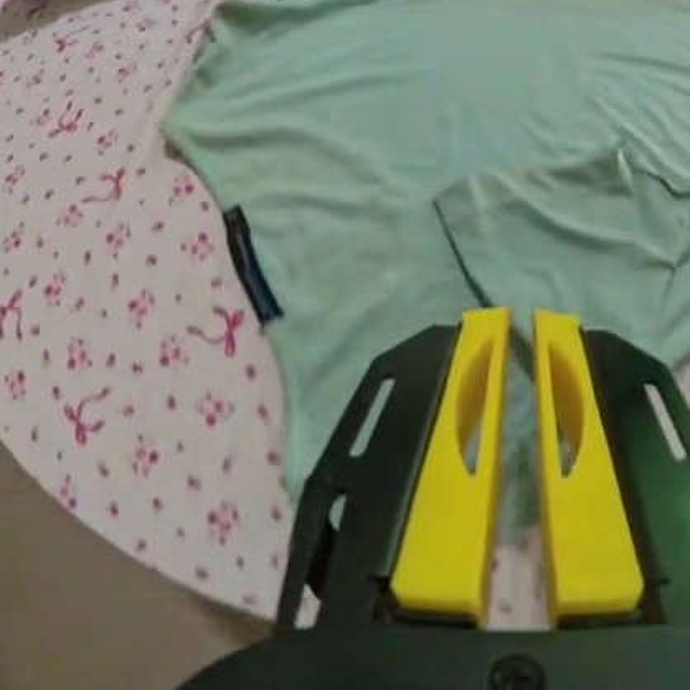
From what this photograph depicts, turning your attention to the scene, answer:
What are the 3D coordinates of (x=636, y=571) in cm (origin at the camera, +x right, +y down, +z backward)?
(4.0, 3.5, -5.4)

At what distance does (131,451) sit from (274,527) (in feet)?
0.308

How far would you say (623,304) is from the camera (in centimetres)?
27.2

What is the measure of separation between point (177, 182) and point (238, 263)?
0.084 m

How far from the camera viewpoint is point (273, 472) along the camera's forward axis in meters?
0.259

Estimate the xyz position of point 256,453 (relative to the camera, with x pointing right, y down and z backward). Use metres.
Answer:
(-0.051, 0.059, -0.262)

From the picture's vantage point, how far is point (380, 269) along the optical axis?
284 mm

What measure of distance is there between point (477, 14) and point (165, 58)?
27.6 centimetres

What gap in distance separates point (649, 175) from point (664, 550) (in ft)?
1.161

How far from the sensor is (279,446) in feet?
0.862

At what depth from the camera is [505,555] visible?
0.799ft

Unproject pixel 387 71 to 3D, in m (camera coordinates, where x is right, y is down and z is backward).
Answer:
(0.019, -0.210, -0.327)

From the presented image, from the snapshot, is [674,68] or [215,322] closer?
[215,322]

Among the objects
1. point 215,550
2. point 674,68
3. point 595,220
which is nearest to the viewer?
point 215,550

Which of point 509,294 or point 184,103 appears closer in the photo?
point 509,294

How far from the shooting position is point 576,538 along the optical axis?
6.2 cm

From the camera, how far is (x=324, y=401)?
266mm

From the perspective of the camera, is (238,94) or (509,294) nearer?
(509,294)

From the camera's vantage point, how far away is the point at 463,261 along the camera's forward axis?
0.930 feet

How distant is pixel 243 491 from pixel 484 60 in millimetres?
362

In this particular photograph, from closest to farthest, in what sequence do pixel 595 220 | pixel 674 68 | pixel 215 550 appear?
pixel 215 550 → pixel 595 220 → pixel 674 68

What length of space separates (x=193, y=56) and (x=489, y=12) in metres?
0.263

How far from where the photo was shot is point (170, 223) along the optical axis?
0.301 meters
